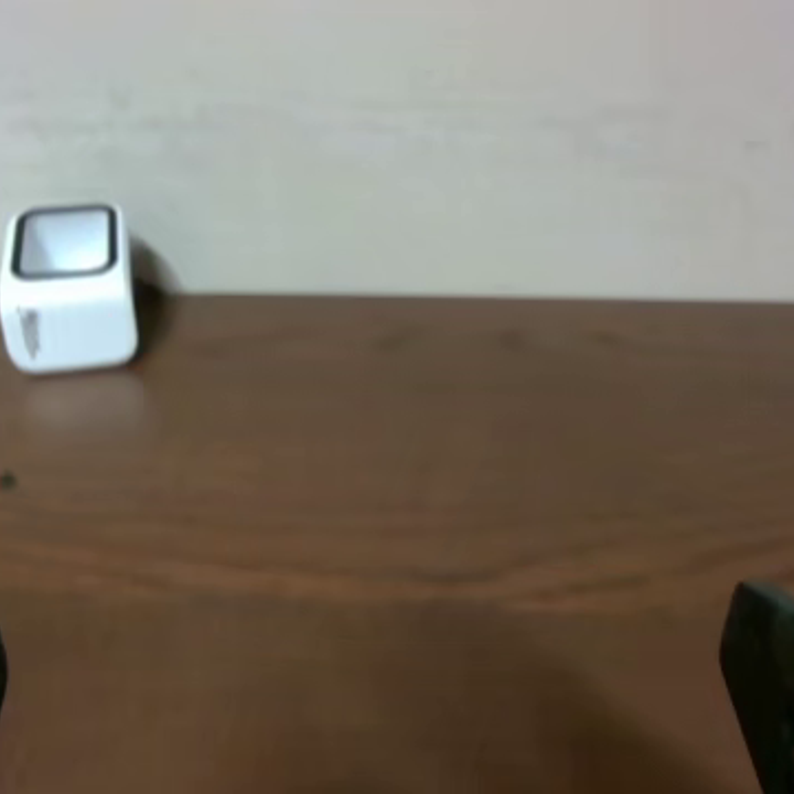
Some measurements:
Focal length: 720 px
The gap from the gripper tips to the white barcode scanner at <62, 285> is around 17.0 inches.
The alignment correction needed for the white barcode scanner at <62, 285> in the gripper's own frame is 7.5 inches to the left and 2.3 inches down.
